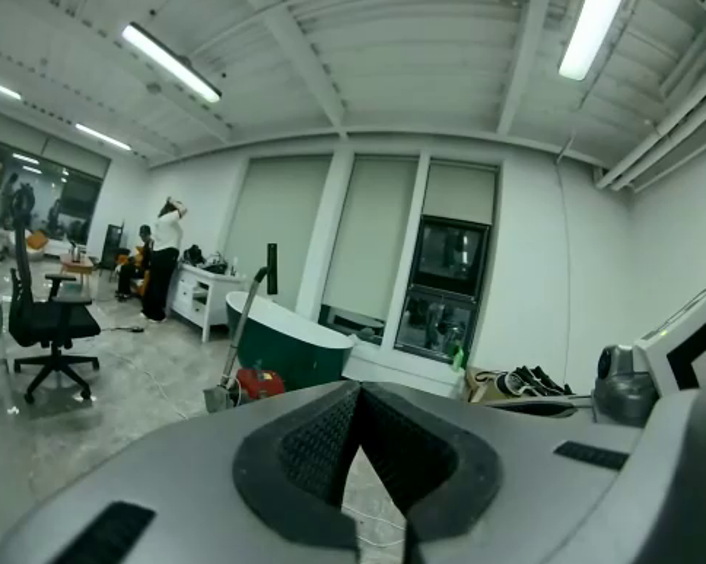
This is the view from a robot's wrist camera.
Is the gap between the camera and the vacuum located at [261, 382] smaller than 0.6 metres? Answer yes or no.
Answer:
no
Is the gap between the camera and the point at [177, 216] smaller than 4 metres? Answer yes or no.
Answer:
yes
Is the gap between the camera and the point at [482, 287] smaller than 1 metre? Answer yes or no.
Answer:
no
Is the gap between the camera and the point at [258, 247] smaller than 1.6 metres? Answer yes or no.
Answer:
no
